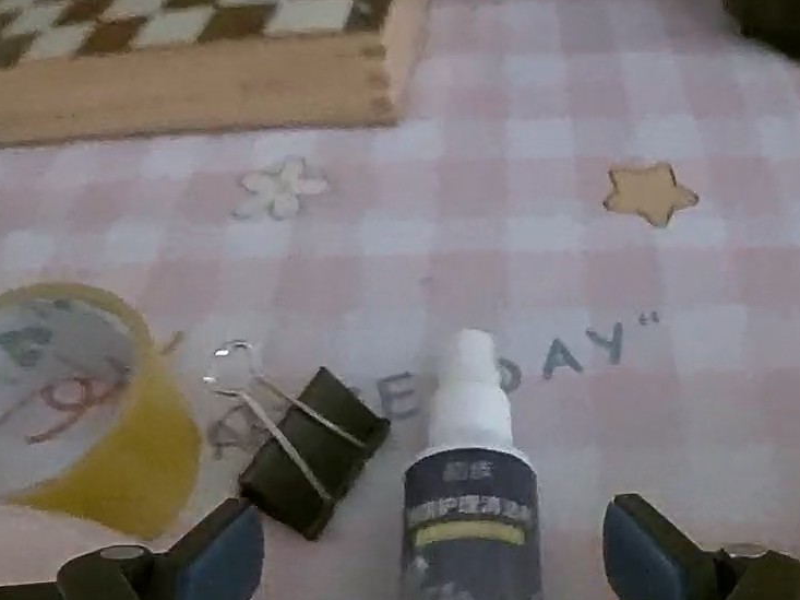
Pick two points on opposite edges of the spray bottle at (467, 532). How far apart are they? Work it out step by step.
Physical size ≈ 3.1 cm
Opposite edges: (404, 531), (538, 534)
Size in pixels = √((538 − 404)² + (534 − 531)²) = 134 px
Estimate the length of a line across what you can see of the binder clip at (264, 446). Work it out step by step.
Physical size ≈ 3.7 cm
Opposite edges: (238, 486), (312, 377)
Size in pixels = √((312 − 238)² + (486 − 377)²) = 132 px
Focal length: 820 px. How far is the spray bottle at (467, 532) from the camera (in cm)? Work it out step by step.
Distance = focal length × physical size / size in pixels = 820 × 3.1 / 134 = 19.0 cm
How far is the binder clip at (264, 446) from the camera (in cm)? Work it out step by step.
Distance = focal length × physical size / size in pixels = 820 × 3.7 / 132 = 23.0 cm
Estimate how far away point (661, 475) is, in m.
0.220
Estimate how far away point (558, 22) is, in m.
0.385
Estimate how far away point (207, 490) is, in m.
0.231
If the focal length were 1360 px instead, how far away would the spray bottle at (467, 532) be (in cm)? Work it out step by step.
Distance = focal length × physical size / size in pixels = 1360 × 3.1 / 134 = 31.5 cm
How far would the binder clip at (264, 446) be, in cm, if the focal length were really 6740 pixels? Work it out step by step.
Distance = focal length × physical size / size in pixels = 6740 × 3.7 / 132 = 188.9 cm
